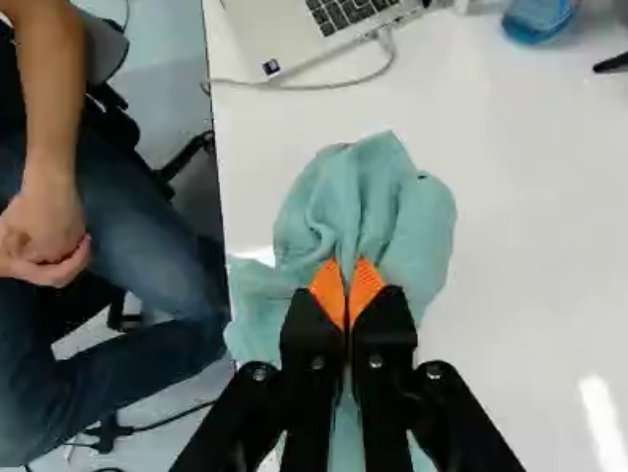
Which is farther from the spot the photo was taken from, the point at (601, 338) or the point at (102, 257)?
The point at (102, 257) is deeper.
Need to know how much deeper the point at (117, 206) is than the point at (249, 194).
Around 19.9 centimeters deeper.
Quick check: how far is the point at (601, 338) from the point at (249, 194)?
~38.7 centimeters
Distance from camera to the point at (521, 18): does it exceed 90 centimeters? Return a boolean.
False
